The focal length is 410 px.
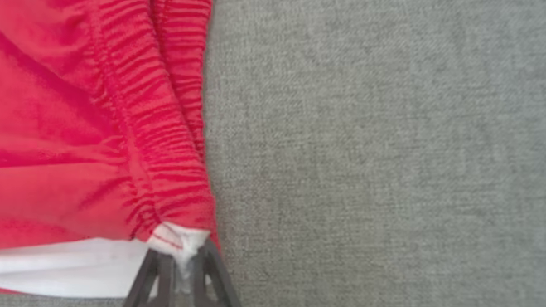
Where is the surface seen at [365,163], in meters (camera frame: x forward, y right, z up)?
(0.116, 0.024, -0.003)

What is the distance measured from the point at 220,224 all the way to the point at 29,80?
78mm

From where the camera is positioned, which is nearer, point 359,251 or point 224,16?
point 359,251

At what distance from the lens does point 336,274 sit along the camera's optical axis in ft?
0.354

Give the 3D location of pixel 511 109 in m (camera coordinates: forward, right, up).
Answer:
(0.119, 0.061, 0.011)

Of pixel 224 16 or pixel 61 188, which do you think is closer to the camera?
pixel 61 188

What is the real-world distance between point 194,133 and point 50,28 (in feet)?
0.190

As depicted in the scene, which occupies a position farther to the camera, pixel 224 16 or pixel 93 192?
pixel 224 16

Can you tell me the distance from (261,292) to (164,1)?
91 millimetres

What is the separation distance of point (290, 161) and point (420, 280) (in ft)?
0.147

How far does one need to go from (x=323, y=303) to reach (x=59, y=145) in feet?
0.289

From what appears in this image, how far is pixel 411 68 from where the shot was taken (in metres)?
0.123

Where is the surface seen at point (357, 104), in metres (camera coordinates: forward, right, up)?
(0.121, 0.023, 0.013)

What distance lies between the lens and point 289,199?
0.373 feet

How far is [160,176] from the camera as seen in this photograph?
105 millimetres

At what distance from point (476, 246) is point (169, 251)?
76 millimetres

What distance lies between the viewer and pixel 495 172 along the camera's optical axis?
114mm

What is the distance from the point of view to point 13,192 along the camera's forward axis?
0.350ft

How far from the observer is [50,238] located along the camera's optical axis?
0.356 ft

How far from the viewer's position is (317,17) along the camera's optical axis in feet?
0.426

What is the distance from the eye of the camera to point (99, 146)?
4.50 inches
